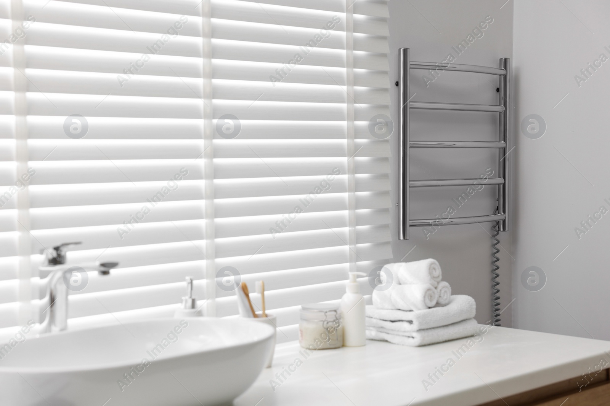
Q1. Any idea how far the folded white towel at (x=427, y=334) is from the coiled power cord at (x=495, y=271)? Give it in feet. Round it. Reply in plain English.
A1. It's about 2 ft.

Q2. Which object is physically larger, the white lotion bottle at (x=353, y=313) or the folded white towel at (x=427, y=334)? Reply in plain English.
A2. Probably the folded white towel.

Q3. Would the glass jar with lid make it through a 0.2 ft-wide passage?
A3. No.

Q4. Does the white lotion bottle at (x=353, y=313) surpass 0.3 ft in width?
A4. No.

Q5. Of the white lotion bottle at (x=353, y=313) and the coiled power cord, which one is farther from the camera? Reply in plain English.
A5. The coiled power cord, I'd say.

